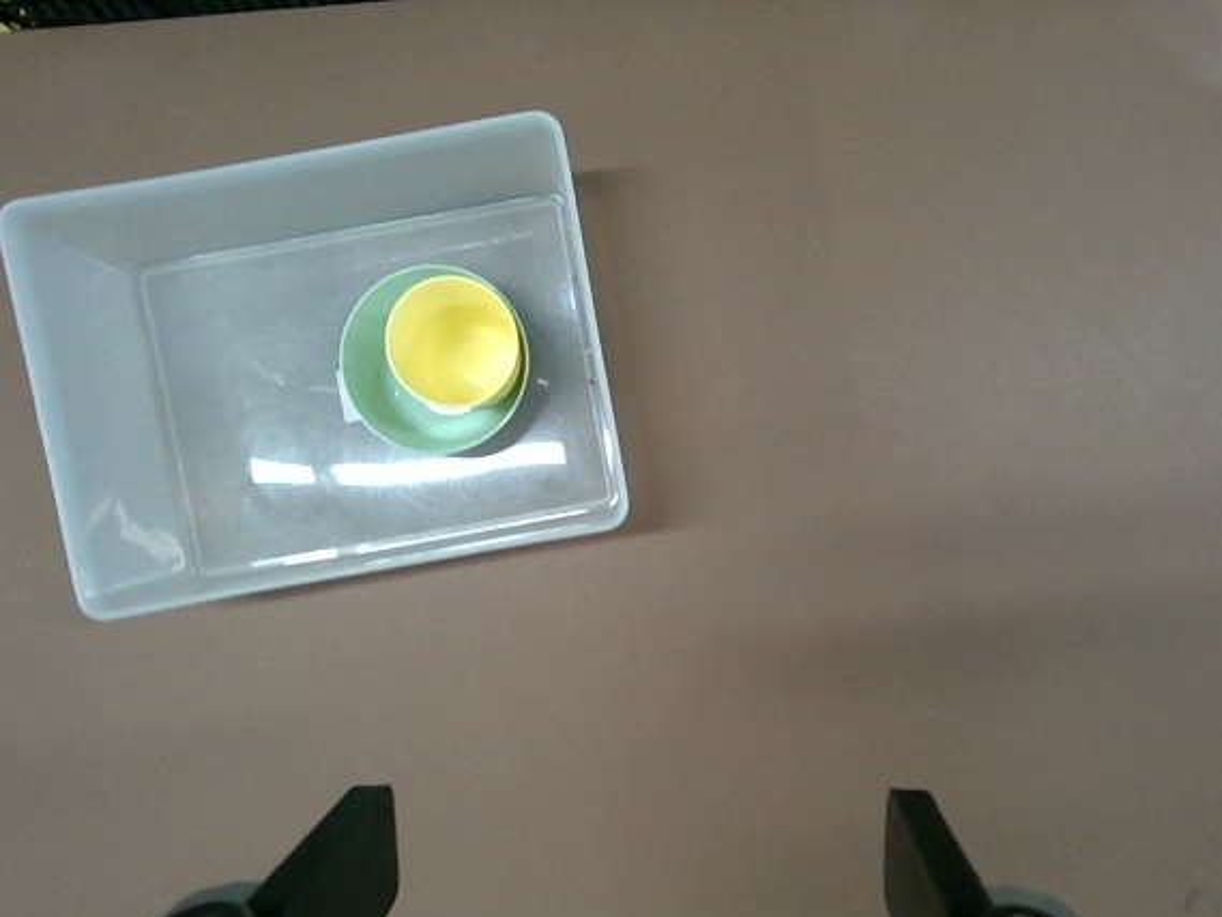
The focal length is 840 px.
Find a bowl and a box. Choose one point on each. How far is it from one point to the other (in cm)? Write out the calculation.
Bowl: pixel (391, 411), depth ≈ 55.3 cm
Box: pixel (108, 387), depth ≈ 52.1 cm
Offset across the image ≈ 16.9 cm
Depth offset = 55.3 − 52.1 = 3.2 cm
Total distance = √(offset across the image² + depth offset²) = √(16.9² + 3.2²) = 17.2 cm
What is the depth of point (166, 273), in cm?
56.0
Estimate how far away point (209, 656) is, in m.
0.569
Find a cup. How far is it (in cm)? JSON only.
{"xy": [456, 346], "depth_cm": 53.2}
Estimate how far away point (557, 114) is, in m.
0.567
